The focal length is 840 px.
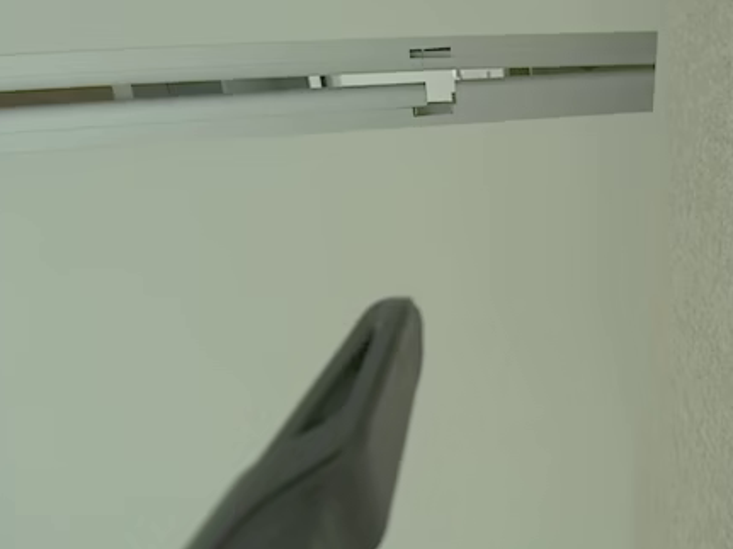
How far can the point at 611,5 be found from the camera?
69.4 cm

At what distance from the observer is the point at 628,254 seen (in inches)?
31.94

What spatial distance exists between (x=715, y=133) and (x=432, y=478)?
0.757 meters

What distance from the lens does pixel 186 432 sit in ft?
3.091

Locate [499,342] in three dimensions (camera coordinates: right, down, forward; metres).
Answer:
(0.141, 0.073, 0.886)

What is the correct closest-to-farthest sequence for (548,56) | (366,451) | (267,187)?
(366,451) → (548,56) → (267,187)

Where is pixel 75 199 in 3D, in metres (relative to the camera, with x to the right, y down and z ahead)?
(-0.245, -0.066, 0.798)

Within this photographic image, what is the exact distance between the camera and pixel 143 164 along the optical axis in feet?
2.562

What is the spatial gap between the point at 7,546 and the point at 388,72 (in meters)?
0.680

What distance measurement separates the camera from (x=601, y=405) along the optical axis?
92.6cm

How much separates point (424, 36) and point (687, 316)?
17.39 inches

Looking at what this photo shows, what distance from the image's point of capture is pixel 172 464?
0.964 meters

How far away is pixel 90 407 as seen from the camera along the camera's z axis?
920 millimetres

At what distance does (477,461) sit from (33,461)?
0.462m

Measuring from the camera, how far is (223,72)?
2.463 feet

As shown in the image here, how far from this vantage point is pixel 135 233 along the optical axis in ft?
2.682

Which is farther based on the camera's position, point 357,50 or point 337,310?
point 337,310

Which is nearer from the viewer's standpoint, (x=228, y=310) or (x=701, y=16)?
(x=701, y=16)

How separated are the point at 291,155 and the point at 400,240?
13.0 cm

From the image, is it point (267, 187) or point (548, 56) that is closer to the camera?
point (548, 56)

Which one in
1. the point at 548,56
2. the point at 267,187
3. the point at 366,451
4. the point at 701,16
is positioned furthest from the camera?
the point at 267,187

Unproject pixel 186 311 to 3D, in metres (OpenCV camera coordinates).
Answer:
(-0.166, 0.036, 0.863)

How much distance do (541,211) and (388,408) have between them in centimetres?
72.8
